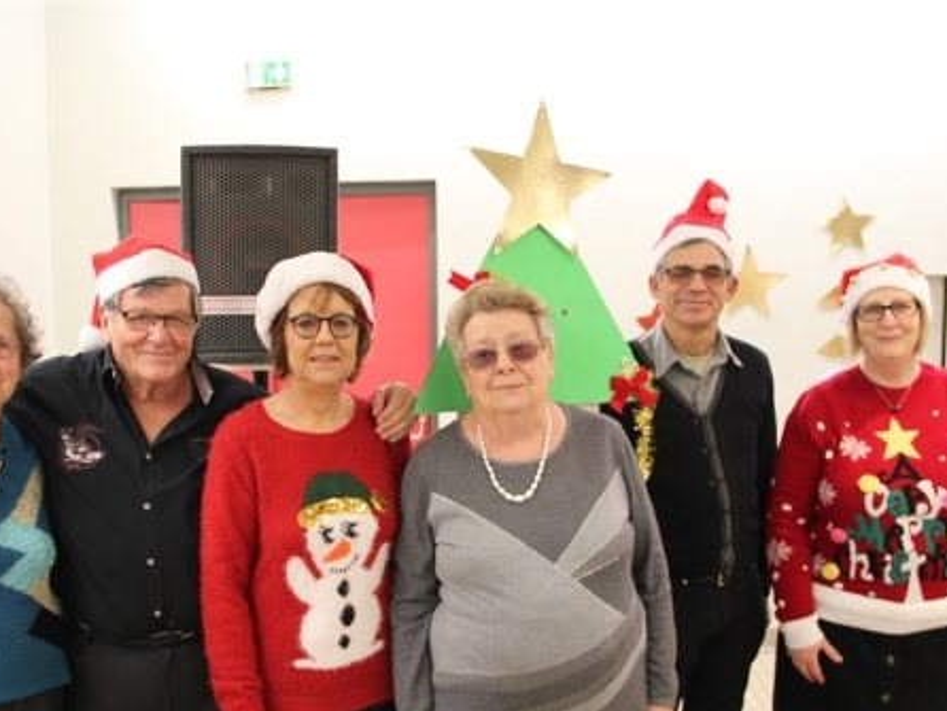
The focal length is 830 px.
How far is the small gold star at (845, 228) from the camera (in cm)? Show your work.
Opposite edges: (858, 213), (833, 252)
Physical size ≈ 19.6 cm
Apparent size = √((858 − 833)² + (252 − 213)²) = 46 px
Distance from the camera = focal length × physical size / apparent size = 830 × 19.6 / 46 = 353.7 cm
